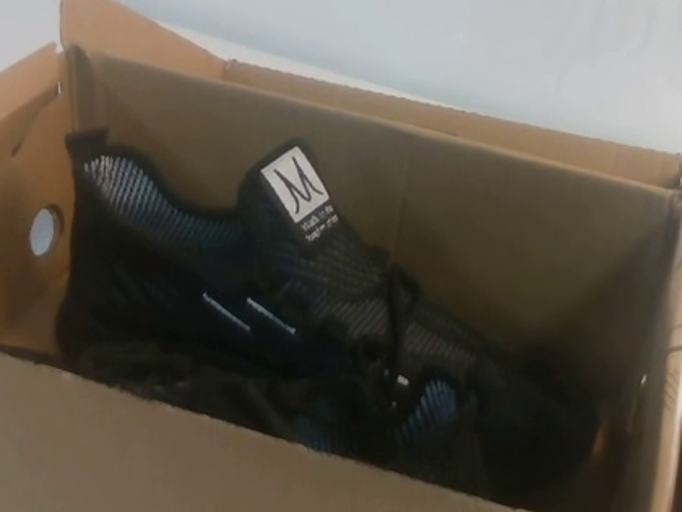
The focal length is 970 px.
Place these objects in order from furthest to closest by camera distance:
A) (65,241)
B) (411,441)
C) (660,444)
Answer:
(65,241) > (411,441) > (660,444)

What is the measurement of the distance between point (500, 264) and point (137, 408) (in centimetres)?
23.6

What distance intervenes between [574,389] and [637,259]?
0.228 ft

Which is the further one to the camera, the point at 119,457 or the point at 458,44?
the point at 458,44

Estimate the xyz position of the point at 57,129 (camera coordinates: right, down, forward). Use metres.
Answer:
(-0.144, -0.064, 0.506)

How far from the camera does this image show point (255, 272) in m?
0.433

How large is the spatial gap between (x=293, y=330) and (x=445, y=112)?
298mm

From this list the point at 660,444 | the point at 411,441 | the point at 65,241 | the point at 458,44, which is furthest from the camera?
the point at 458,44

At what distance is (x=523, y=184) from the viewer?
460 mm

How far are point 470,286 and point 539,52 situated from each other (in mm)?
318

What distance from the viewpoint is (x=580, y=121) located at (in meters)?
0.760

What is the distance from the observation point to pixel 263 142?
49.4 centimetres

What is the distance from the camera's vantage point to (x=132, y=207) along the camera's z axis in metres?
0.454

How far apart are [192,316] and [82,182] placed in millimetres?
78

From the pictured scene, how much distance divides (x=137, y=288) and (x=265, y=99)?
0.368 feet

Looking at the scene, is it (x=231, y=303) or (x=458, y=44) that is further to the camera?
(x=458, y=44)

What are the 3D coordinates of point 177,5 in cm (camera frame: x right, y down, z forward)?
(-14.4, -22.1, 88.3)

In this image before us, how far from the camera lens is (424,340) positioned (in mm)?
434

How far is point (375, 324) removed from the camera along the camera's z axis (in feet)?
1.416

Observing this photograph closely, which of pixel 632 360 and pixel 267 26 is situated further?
pixel 267 26

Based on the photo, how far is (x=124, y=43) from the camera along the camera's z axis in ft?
1.843

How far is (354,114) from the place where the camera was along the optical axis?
1.552 feet

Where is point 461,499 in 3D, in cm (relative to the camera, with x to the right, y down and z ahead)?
(3.5, 7.0, 27.6)
